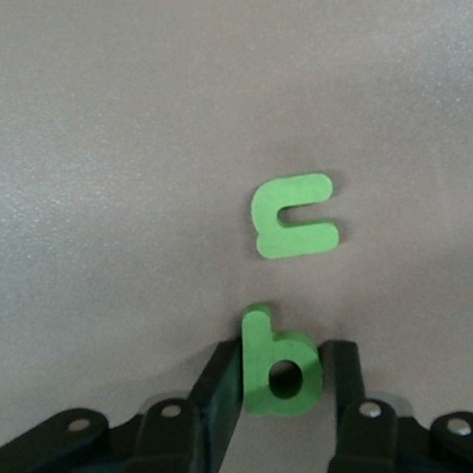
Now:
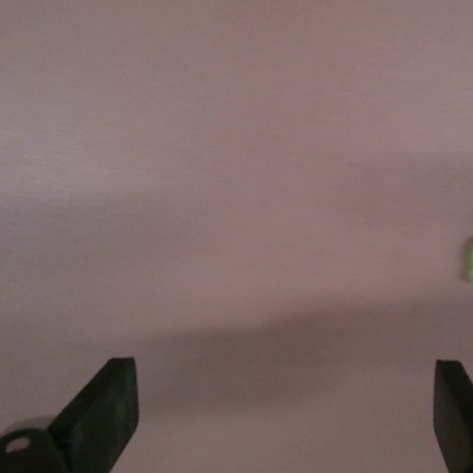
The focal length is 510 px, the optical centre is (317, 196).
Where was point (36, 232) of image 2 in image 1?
out of view
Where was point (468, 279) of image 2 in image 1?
[259, 254]
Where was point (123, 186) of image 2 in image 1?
out of view
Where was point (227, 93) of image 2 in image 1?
out of view
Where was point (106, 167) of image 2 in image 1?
out of view
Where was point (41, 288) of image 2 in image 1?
out of view
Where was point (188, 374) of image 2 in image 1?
out of view
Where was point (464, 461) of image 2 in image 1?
on the gripper
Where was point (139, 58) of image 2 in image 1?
out of view
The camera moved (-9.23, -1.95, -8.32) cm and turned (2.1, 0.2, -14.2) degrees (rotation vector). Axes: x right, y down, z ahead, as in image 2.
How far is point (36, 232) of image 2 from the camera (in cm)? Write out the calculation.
Match in image 1: out of view, so can't triangulate
Depth by eye ≈ 23.1 cm
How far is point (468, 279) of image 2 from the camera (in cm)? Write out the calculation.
Match in image 1: (259, 254)
Lens distortion: small
Corrected for the turn = (259, 254) rotated by (-2.1, -0.2, 14.2) degrees = (242, 257)
Shift in x = 242 − 468 = -226 px
Pixels from centre = 242 − 317 = -75 px
Depth = (focal length × move right − pixels from centre × move ahead) ÷ shift = (510 × (-9.23) − (-75) × (-8.32)) ÷ (-226) = (-4707.3 − 624) ÷ (-226) = -5331.3 ÷ (-226) = 23.6 cm
